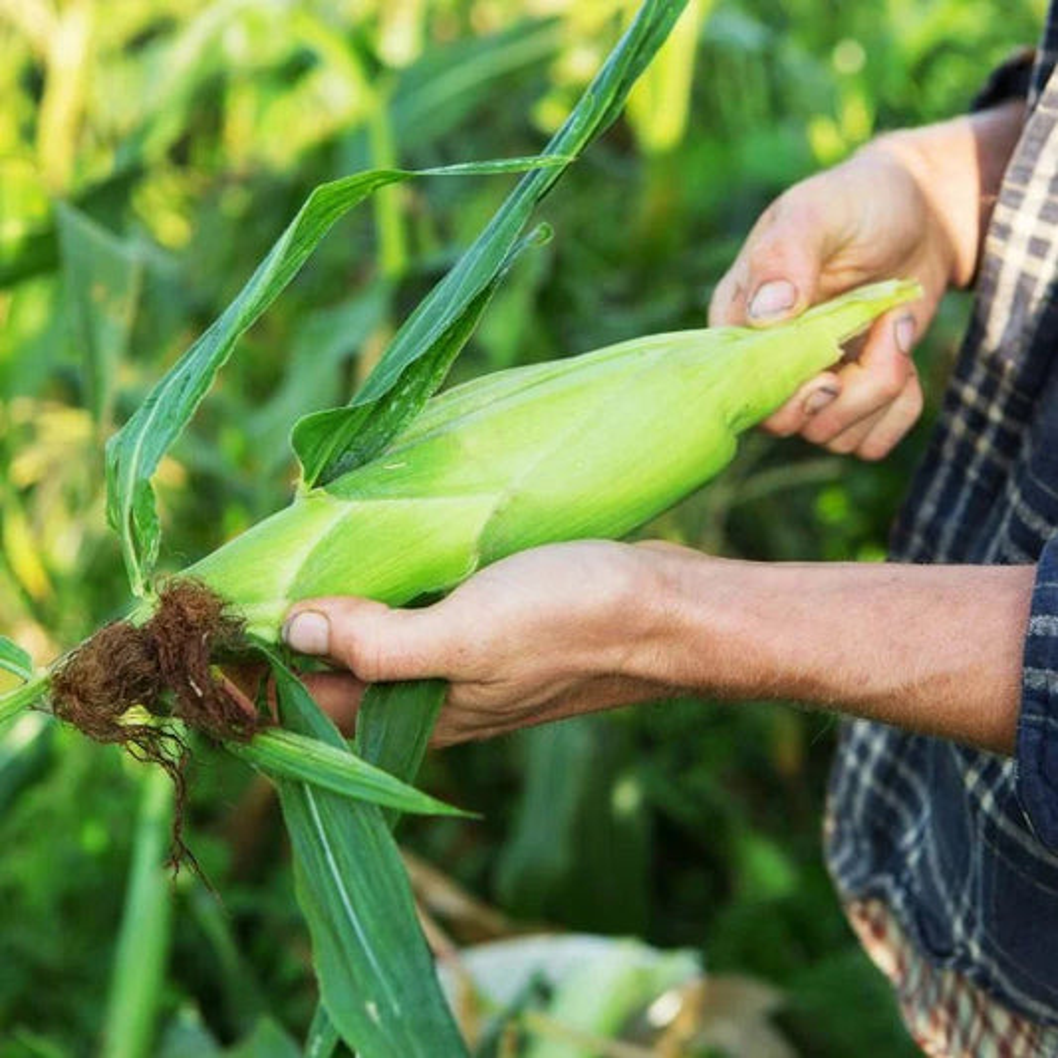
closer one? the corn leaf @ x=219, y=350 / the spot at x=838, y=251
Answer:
corn leaf @ x=219, y=350
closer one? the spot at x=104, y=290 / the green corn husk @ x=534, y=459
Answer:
green corn husk @ x=534, y=459
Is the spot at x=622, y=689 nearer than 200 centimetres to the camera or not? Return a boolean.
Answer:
True
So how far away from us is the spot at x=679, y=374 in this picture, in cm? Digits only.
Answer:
95.4
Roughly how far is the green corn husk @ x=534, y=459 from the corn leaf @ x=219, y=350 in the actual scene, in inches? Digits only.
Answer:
4.6
